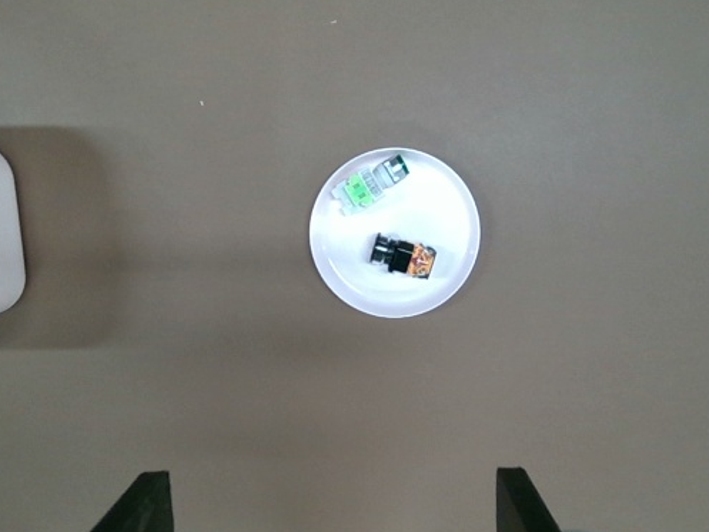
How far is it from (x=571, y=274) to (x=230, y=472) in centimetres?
46.8

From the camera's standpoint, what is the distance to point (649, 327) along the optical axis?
60.9 cm

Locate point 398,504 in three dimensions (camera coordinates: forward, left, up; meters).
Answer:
(0.662, -0.054, -0.290)

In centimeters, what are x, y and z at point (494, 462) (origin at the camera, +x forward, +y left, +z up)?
(64.5, -16.6, -23.4)

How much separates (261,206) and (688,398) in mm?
535

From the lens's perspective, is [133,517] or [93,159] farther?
[93,159]

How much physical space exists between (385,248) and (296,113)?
17.8cm

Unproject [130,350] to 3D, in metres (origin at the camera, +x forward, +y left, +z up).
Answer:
(0.662, 0.267, -0.101)

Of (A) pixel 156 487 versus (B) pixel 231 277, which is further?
(B) pixel 231 277

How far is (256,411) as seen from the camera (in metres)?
0.66

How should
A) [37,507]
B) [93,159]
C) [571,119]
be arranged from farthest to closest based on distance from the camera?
1. [37,507]
2. [93,159]
3. [571,119]

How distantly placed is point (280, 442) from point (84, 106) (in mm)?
447

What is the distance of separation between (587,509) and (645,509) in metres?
0.07

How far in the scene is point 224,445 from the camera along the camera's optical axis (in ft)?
2.19

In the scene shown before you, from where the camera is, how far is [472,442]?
25.36 inches

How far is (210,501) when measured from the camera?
2.234 feet

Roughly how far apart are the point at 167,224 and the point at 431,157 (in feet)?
1.01

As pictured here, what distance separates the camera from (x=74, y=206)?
2.107 ft

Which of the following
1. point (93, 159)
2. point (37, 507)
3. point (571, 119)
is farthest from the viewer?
point (37, 507)

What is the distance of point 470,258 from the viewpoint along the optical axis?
1.983ft

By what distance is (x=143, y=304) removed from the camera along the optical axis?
65.2cm

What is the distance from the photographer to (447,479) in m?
0.65

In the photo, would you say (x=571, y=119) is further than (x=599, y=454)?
No
